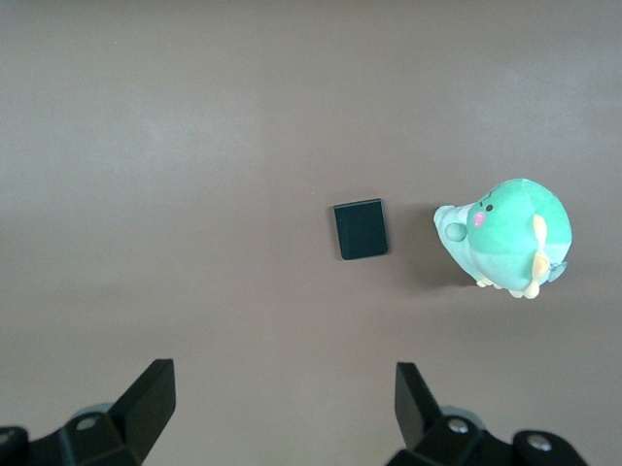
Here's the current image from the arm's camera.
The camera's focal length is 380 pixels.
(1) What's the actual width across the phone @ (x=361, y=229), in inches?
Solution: 2.8 in.
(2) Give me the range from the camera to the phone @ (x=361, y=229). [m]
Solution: 0.571 m.
